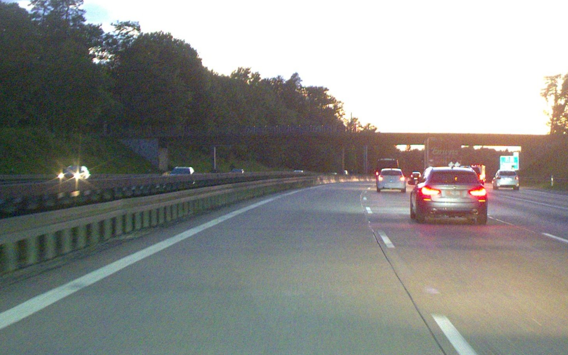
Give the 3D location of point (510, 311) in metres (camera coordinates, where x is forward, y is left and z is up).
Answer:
(13.77, -2.34, -1.37)

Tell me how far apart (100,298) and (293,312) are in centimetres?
229

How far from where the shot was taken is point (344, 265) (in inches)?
758

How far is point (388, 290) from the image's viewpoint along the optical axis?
1567 cm

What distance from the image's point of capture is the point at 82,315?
510 inches

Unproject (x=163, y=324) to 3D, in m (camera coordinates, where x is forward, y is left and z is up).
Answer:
(12.32, 1.10, -1.33)

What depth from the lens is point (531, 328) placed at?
1240 cm

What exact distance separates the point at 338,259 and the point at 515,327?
27.4 ft

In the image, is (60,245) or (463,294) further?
(60,245)

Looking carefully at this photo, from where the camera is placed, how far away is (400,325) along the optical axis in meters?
12.5

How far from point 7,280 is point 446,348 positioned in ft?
25.3

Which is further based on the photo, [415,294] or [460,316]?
[415,294]

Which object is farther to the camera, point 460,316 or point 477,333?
point 460,316

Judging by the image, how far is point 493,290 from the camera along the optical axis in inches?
626

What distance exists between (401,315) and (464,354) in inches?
112

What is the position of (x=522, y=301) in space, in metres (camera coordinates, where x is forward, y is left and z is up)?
(14.78, -2.64, -1.36)

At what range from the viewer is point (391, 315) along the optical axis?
13397mm

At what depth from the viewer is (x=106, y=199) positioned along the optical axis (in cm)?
2548

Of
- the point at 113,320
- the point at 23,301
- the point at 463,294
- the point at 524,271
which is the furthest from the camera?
the point at 524,271

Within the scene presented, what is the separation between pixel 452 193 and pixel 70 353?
23224 millimetres

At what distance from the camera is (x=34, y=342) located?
435 inches

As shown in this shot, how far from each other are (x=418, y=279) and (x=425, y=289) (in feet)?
4.51

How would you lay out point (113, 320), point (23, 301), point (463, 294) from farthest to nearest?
point (463, 294)
point (23, 301)
point (113, 320)
